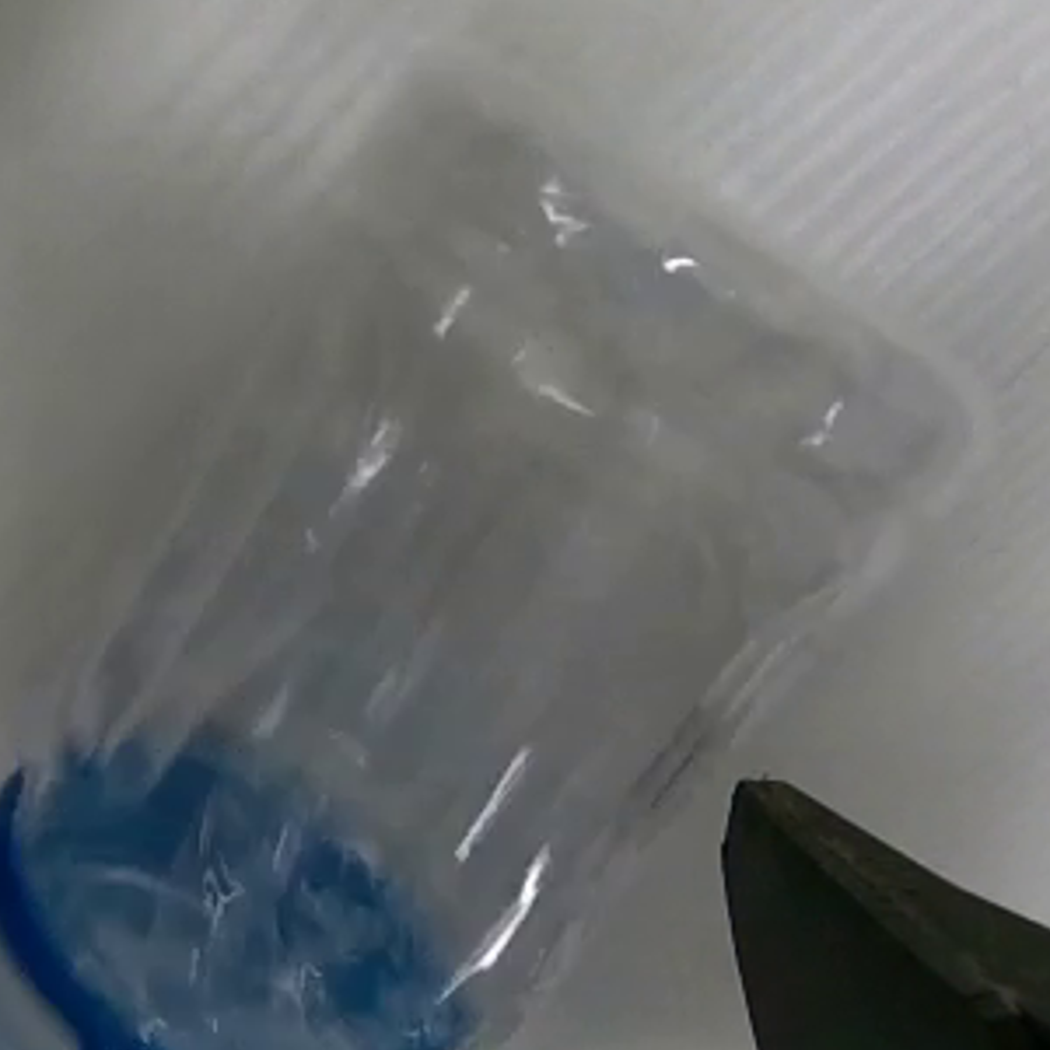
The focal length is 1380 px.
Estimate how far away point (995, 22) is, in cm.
14.5
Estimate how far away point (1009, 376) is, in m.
0.160
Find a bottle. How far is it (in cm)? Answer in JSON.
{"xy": [547, 481], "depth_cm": 16.7}
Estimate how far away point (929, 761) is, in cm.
18.1
